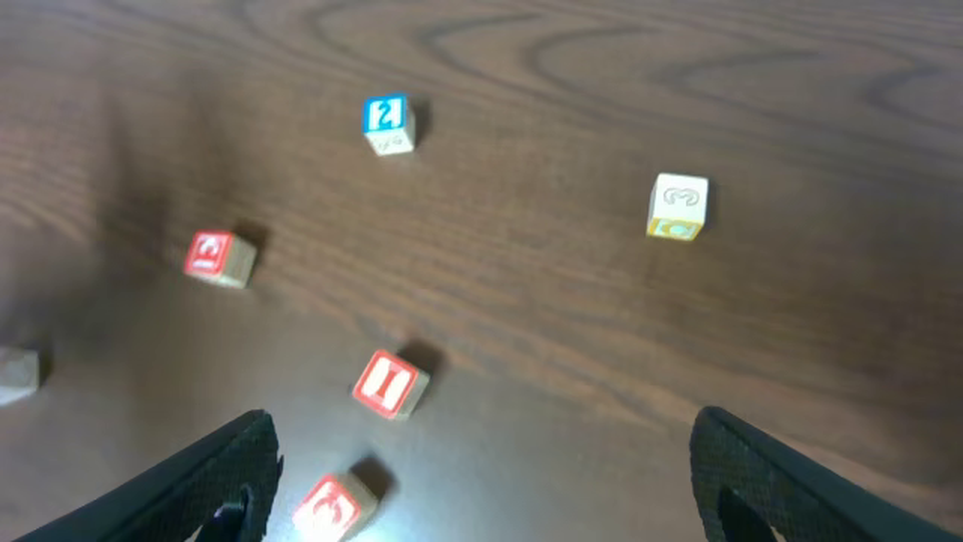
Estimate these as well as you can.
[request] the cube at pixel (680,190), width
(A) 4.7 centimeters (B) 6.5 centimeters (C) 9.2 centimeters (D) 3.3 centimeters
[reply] D
